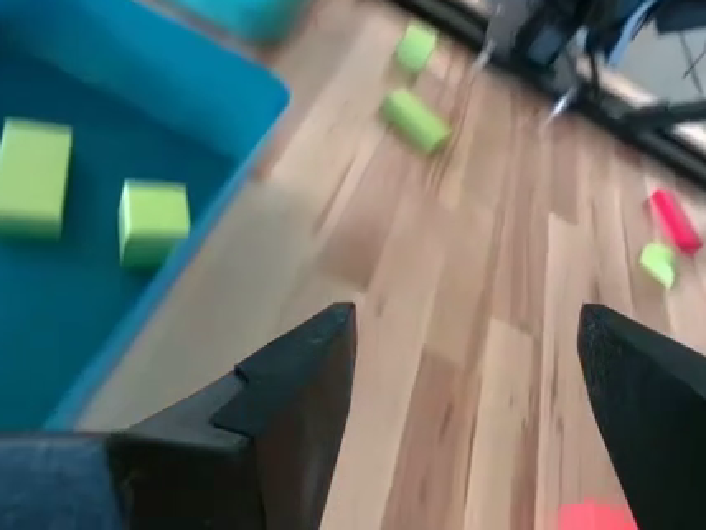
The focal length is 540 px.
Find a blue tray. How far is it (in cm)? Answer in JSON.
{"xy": [27, 43], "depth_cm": 32.1}
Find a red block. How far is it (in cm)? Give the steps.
Location: (677, 225)
Edge pixels: (655, 191), (693, 253)
Span in the image = sqrt((693 - 655)^2 + (253 - 191)^2) = 73 px
True span ≈ 8.0 cm
Depth = focal length * true span / span in the image = 540 * 8.0 / 73 = 59.2 cm
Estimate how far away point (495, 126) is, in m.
0.538
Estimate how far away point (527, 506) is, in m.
0.303
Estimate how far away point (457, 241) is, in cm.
40.7
